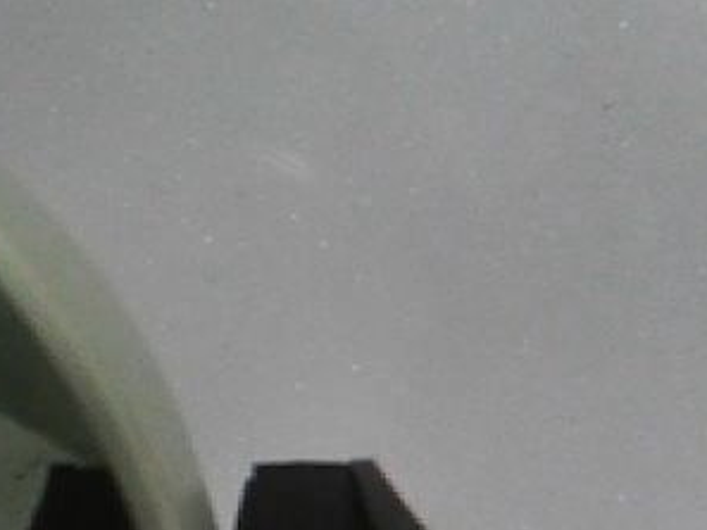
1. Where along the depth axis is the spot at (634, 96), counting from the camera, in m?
0.189
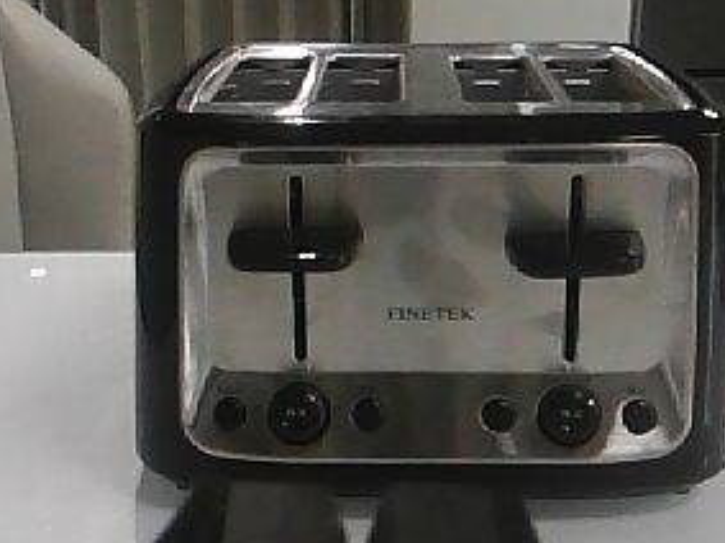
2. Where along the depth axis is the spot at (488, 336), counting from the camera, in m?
0.535
